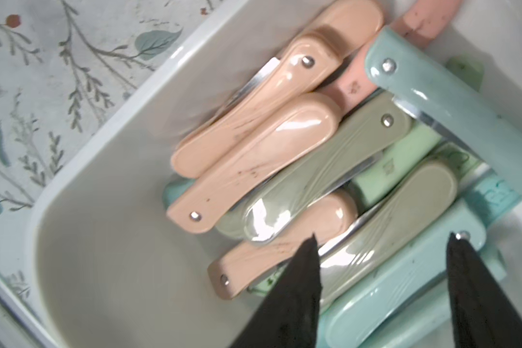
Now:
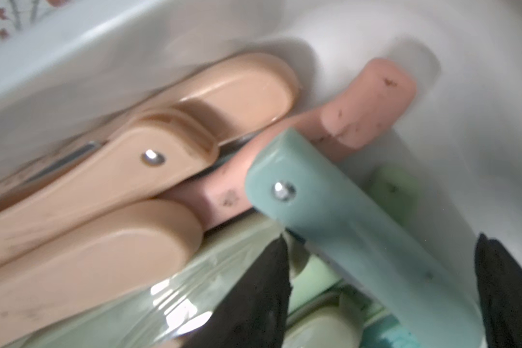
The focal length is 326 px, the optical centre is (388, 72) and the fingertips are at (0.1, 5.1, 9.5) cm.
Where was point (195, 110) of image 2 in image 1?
[326, 32]
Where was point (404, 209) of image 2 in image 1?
[472, 82]
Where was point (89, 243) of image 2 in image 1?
[280, 120]
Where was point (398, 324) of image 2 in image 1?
[486, 176]
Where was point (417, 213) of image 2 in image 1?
[485, 86]
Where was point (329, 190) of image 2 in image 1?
[417, 61]
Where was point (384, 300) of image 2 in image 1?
[470, 139]
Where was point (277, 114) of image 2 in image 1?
[375, 29]
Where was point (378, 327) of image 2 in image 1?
[471, 184]
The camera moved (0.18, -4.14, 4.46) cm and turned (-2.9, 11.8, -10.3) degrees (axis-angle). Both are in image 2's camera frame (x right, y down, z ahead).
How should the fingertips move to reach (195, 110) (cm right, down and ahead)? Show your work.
Match in image 1: (326, 32)
Lens distortion: small
Corrected for the turn = (326, 32) rotated by (2.9, -11.8, 10.3) degrees = (263, -5)
Parallax in y = -5 - 110 = -115 px
Pixels from centre = -5 - 72 = -77 px
Depth = (focal length * move down - pixels from centre * move ahead) / parallax = (326 * (-4.14) - (-77) * 4.46) / (-115) = (-1349.64 - (-343.42)) / (-115) = -1006.22 / (-115) = 8.7 cm
Right of the camera = (x - centre x) * depth / focal length = (195 - 388) * 8.7 / 326 = -5.2 cm
Down from the camera = (y - centre y) * depth / focal length = (110 - 72) * 8.7 / 326 = 1.0 cm
From the fingertips = (right, down, depth) - fingertips = (-5.2, 1.0, 8.7) - (0.1, 5.1, 9.5) = (-5.3, -4.1, -0.8) cm
Between the fingers? no
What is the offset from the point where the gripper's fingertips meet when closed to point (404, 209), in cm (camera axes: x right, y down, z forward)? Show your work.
Match in image 1: (472, 82)
Lens distortion: small
Corrected for the turn = (472, 82) rotated by (2.9, -11.8, 10.3) degrees = (402, 74)
Parallax in y = 74 - 209 = -135 px
Pixels from centre = 74 - 72 = 2 px
Depth = (focal length * move down - pixels from centre * move ahead) / parallax = (326 * (-4.14) - 2 * 4.46) / (-135) = (-1349.64 - 8.92) / (-135) = -1358.56 / (-135) = 10.1 cm
Right of the camera ≈ 0.5 cm
Down from the camera ≈ 4.0 cm
From the fingertips = (right, down, depth) - fingertips = (0.5, 4.0, 10.1) - (0.1, 5.1, 9.5) = (0.4, -1.1, 0.6) cm
Between the fingers? maybe
